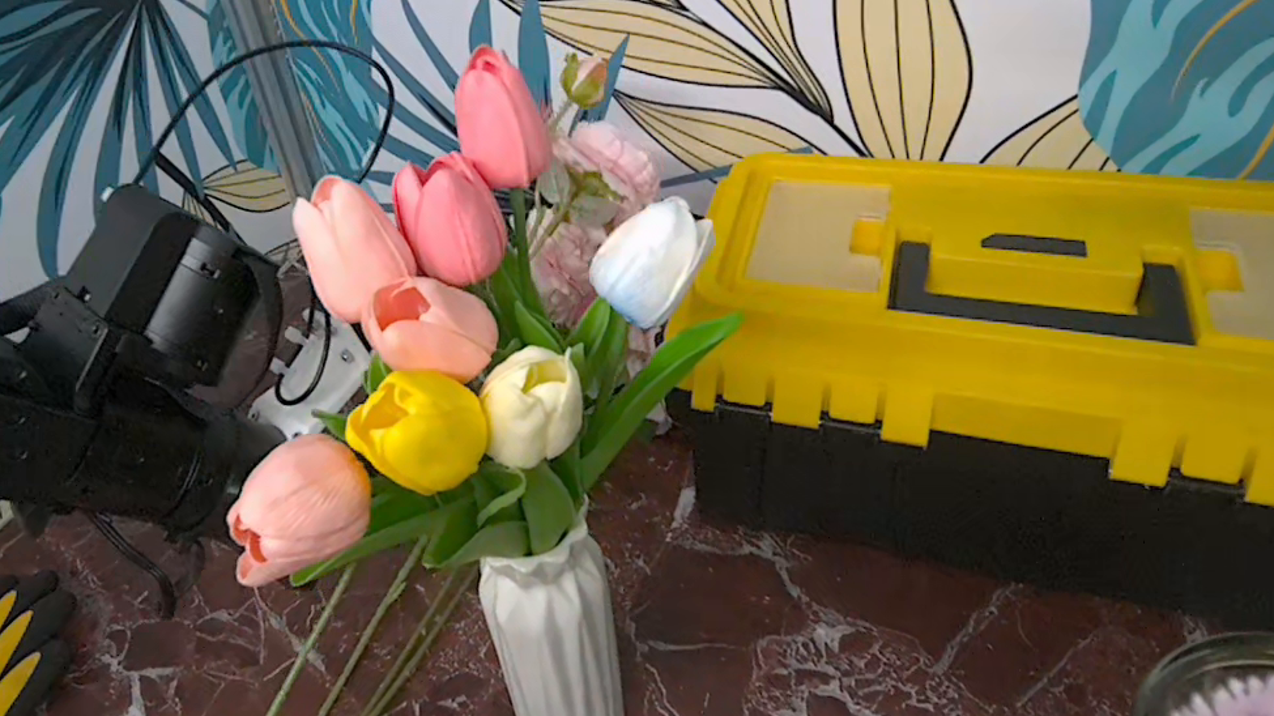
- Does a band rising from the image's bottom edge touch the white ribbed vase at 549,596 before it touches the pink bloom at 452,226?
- Yes.
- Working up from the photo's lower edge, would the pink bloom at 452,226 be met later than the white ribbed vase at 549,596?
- Yes.
